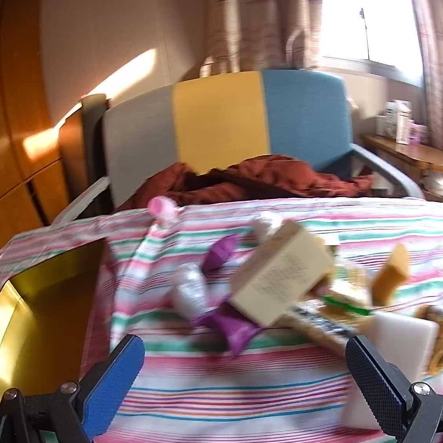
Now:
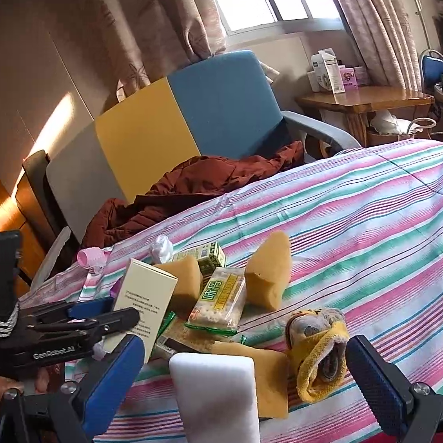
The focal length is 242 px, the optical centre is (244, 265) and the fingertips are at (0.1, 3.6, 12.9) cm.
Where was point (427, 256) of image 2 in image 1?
out of view
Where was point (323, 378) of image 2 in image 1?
out of view
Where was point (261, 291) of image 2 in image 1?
[391, 284]
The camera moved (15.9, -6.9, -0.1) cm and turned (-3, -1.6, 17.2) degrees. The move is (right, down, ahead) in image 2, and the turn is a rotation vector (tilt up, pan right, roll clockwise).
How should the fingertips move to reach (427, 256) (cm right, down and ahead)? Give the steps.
In image 1: out of view, so can't triangulate
Depth ≈ 22.6 cm
Right of the camera ≈ 21.8 cm
Down from the camera ≈ -1.1 cm
From the fingertips = (right, down, depth) - fingertips = (21.8, -1.1, 22.6) - (0.1, 3.6, 12.9) = (21.7, -4.7, 9.7) cm
If I closed now, would that point be between the fingertips? no
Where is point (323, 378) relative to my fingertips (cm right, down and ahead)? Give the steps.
In image 1: out of view, so can't triangulate
Depth ≈ 16.4 cm
Right of the camera ≈ 6.1 cm
Down from the camera ≈ 8.6 cm
From the fingertips = (right, down, depth) - fingertips = (6.1, 8.6, 16.4) - (0.1, 3.6, 12.9) = (6.0, 5.0, 3.5) cm
If I closed now, would that point be between the fingertips? no
